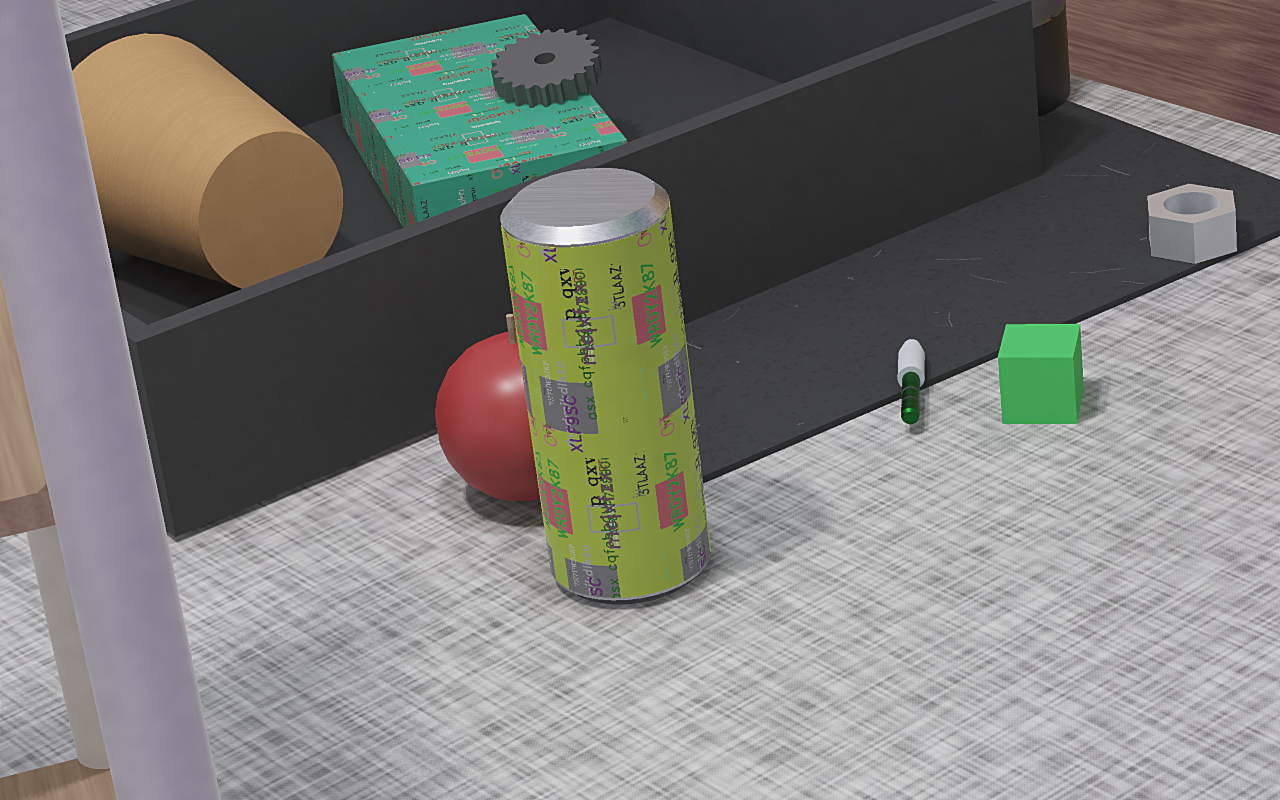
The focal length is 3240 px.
[INFO] point 686,639 distance from the cube at pixel 1041,374: 17.6 cm.
[INFO] sensor-to-can at pixel 607,383 distance: 100.6 cm.
[INFO] the cup at pixel 201,165 vs point 991,610 depth delta: 20.7 cm.
[INFO] the cube at pixel 1041,374 depth: 111.5 cm.
[INFO] shallower of the plug at pixel 911,379 and point 67,618: Point 67,618.
[INFO] farther object (point 686,639 | point 930,38): Point 930,38.
[INFO] estimated 3D distance, the can at pixel 607,383 to the plug at pixel 911,379: 17.3 cm.
[INFO] measured depth of point 56,131: 60.4 cm.
